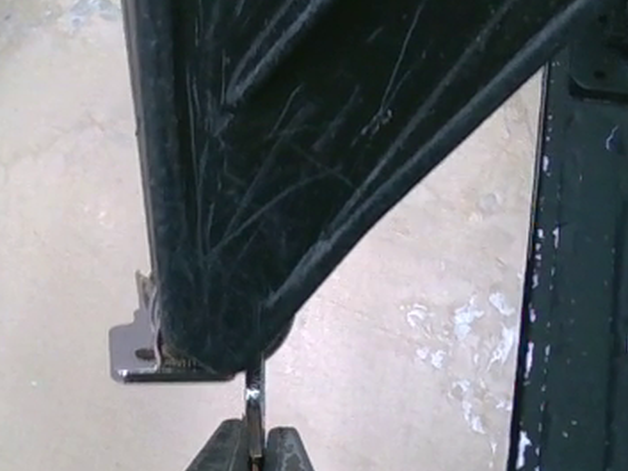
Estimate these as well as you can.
Prompt: How far away from the viewer does the spot at (299, 406) sit?
Response: ~37.1 cm

Prompt: how far is it the spot at (193, 335) to the spot at (545, 86)
Response: ~39.2 cm

Prompt: Camera distance of the spot at (193, 335)?
Response: ~9.9 cm

Prompt: Need the closer of the spot at (399, 127) and the spot at (79, 345) to the camera.
Response: The spot at (399, 127)

Prompt: Camera distance of the spot at (545, 86)?
Response: ~44.9 cm

Prompt: What's the depth of the spot at (324, 79) in this frame?
Response: ~9.2 cm

Prompt: How far would I have to move to get from the spot at (399, 127) to the spot at (603, 274) in a straight line?
Response: ~32.9 cm

Prompt: How far apart, point to point, are the spot at (299, 406) and the spot at (79, 345)?
Response: ~11.9 cm

